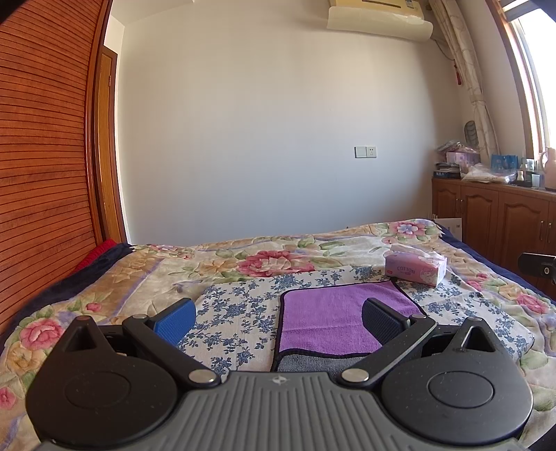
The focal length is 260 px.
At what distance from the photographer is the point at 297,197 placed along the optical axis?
6.008 feet

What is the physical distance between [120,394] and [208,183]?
1.869 metres

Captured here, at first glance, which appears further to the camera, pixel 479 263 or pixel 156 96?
pixel 156 96

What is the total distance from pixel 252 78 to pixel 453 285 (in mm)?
1778

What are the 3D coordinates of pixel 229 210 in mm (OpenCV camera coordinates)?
(-377, -222, 1846)

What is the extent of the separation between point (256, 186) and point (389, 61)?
1476mm

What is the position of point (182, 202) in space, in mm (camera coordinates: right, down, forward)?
(-738, -288, 1821)

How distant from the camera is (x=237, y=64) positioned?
1.558 m

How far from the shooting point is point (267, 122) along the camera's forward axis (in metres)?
1.688

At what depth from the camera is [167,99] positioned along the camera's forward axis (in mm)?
1608

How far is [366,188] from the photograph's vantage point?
181.6cm

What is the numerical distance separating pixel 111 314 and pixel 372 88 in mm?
2048

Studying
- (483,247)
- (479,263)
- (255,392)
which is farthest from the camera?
(483,247)

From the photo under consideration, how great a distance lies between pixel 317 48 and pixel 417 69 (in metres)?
0.845

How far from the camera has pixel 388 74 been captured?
1578 millimetres

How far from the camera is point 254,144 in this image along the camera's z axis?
1.727 metres

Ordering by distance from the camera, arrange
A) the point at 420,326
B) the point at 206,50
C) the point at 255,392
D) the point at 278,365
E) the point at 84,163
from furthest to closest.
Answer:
the point at 206,50 > the point at 84,163 > the point at 278,365 > the point at 420,326 > the point at 255,392

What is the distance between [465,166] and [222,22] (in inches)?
83.25

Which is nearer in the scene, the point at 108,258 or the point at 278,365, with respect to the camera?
the point at 278,365

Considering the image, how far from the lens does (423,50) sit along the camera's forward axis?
4.897 ft

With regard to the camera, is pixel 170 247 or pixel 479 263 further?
pixel 170 247

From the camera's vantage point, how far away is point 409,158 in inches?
68.96

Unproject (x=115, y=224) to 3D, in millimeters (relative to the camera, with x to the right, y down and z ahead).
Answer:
(-1265, -120, 1679)
